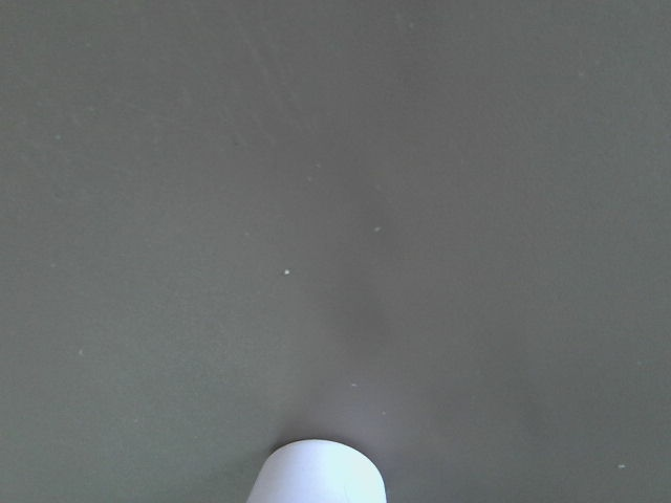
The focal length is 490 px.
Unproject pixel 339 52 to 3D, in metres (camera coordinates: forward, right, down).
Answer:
(0.135, 0.001, -0.056)

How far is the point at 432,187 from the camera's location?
152mm

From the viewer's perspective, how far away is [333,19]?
13.1cm

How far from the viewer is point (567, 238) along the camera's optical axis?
0.513 feet

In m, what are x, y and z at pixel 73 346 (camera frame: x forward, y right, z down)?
(0.203, -0.109, 0.038)

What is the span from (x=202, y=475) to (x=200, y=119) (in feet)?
0.586

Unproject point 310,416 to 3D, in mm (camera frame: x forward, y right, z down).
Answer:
(212, -11, 70)

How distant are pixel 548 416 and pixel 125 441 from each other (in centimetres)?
19.2

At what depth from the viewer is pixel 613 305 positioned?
0.168 meters

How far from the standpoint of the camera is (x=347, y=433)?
0.215 m

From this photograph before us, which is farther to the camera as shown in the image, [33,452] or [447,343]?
[33,452]

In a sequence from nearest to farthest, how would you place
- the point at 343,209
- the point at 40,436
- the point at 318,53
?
1. the point at 318,53
2. the point at 343,209
3. the point at 40,436

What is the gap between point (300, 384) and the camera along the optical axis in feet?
0.663

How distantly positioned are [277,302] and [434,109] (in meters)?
0.088

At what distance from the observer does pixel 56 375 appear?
214 millimetres

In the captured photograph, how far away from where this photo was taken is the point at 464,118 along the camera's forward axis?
14.0 cm

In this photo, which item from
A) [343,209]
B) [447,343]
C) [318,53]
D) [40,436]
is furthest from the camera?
[40,436]

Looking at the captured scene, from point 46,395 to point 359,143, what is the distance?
18.5 centimetres

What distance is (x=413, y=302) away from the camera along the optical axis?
0.575ft

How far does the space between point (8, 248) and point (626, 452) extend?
0.850 ft

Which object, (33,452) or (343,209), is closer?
(343,209)

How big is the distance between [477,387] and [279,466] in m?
0.092

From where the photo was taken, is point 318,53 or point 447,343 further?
point 447,343
